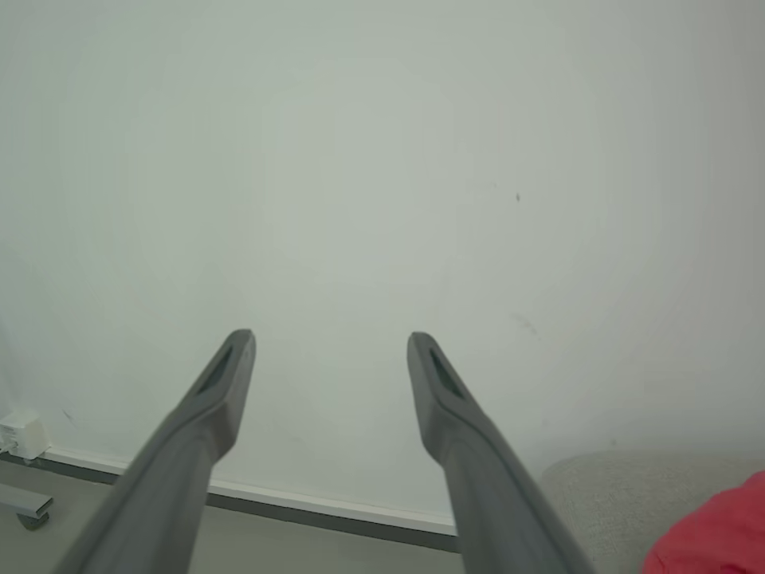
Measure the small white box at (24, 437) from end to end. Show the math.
Actual size: about 11.5 cm
Edges: (13, 412), (34, 457)
Size in the image = sqrt((34 - 13)^2 + (457 - 412)^2) = 50 px
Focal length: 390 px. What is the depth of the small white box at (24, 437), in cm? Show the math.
Distance from the camera = focal length * actual size / size in the image = 390 * 11.5 / 50 = 89.7 cm
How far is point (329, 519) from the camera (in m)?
0.724
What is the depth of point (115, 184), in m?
0.613
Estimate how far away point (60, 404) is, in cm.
84.5
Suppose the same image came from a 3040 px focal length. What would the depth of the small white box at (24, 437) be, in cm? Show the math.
Distance from the camera = focal length * actual size / size in the image = 3040 * 11.5 / 50 = 699.2 cm
